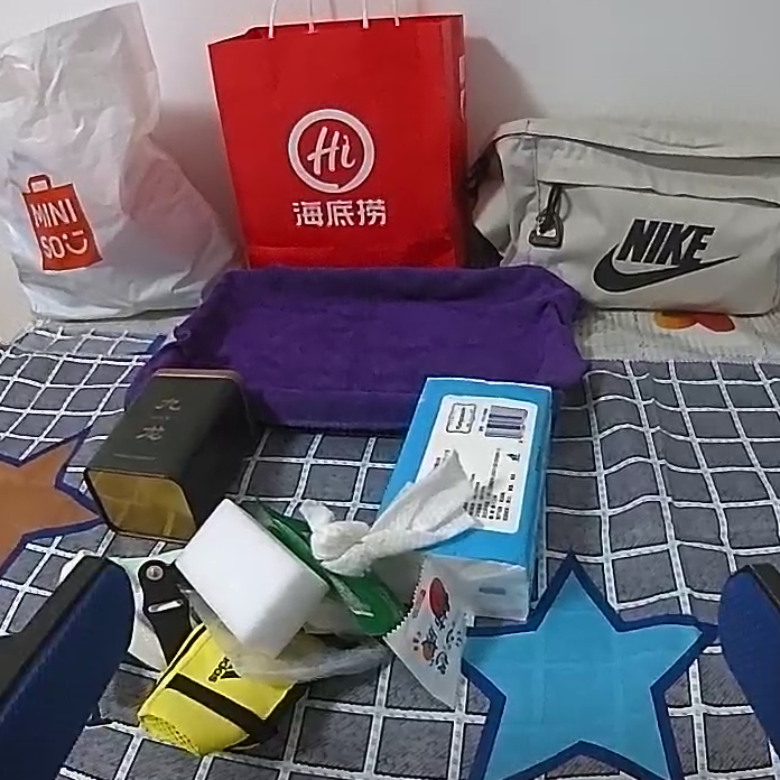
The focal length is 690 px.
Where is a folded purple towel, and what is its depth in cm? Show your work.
Location: (387, 340)
Edges: (158, 351), (577, 349)
Apparent span = sqrt((577 - 158)^2 + (351 - 349)^2) = 419 px
Real span: about 36.0 cm
Distance from the camera = focal length * real span / apparent span = 690 * 36.0 / 419 = 59.3 cm
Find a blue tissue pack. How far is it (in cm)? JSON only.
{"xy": [479, 474], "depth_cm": 40.4}
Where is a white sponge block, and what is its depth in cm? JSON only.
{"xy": [252, 575], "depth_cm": 32.9}
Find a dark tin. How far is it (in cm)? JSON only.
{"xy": [170, 460], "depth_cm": 41.9}
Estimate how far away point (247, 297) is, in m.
0.686
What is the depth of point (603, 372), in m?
0.578
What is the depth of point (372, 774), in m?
0.306
